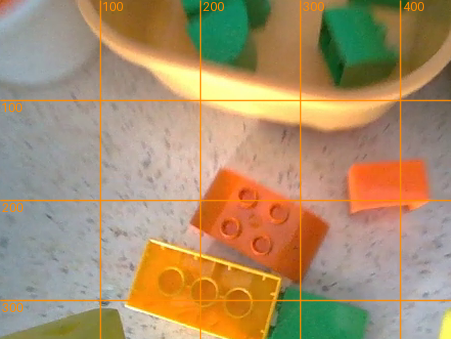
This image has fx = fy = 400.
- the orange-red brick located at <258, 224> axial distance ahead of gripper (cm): 8.6
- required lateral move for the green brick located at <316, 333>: right
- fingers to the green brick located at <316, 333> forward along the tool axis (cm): 5.9
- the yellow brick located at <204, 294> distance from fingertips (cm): 9.1
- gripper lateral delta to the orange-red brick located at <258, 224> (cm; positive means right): -0.9
